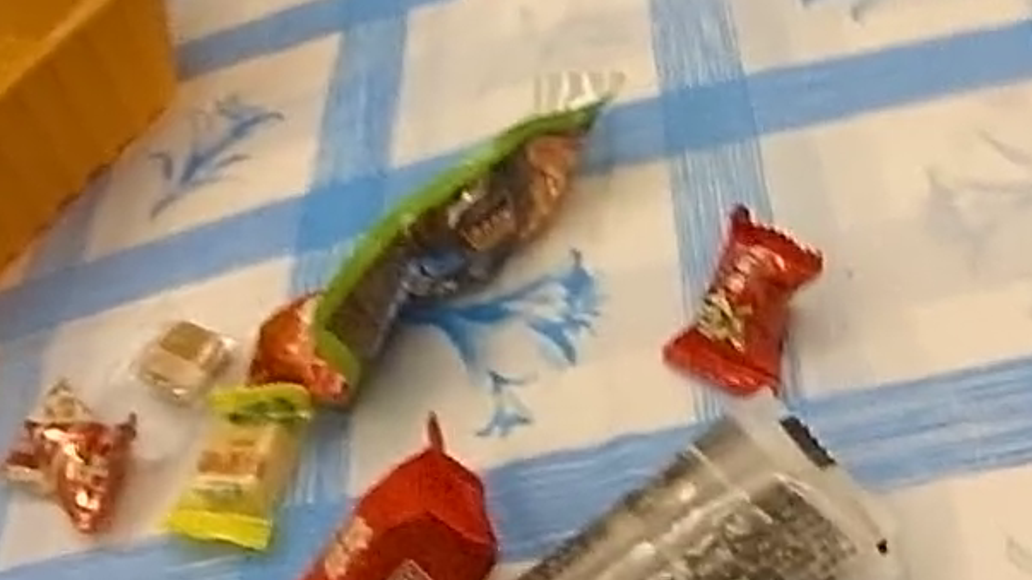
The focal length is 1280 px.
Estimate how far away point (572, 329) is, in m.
0.319
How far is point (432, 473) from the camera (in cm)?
26.7
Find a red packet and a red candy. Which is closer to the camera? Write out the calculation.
Red packet: pixel (411, 553), depth ≈ 25.8 cm
Red candy: pixel (735, 344), depth ≈ 28.9 cm
Comparison: 25.8 < 28.9
Closer: red packet
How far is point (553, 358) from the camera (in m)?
0.315
